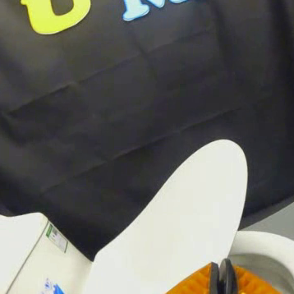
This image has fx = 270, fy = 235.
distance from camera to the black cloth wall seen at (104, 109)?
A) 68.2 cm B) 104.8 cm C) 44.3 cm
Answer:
B) 104.8 cm
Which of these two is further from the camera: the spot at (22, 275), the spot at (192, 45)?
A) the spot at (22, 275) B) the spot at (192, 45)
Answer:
B) the spot at (192, 45)
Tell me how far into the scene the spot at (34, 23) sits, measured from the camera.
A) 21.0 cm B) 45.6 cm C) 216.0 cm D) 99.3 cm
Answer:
D) 99.3 cm
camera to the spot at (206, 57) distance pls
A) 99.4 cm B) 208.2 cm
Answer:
A) 99.4 cm
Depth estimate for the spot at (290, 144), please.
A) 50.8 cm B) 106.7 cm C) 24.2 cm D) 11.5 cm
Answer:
B) 106.7 cm
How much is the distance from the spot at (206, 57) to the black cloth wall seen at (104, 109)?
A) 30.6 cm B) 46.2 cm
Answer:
B) 46.2 cm
